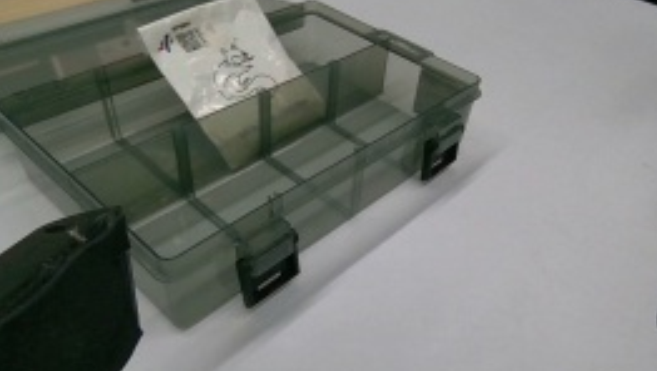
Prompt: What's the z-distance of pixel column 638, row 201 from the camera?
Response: 28.6 centimetres

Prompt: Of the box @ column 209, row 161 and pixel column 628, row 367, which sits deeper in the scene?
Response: the box @ column 209, row 161

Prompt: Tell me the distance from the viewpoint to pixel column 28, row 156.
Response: 23.3 centimetres

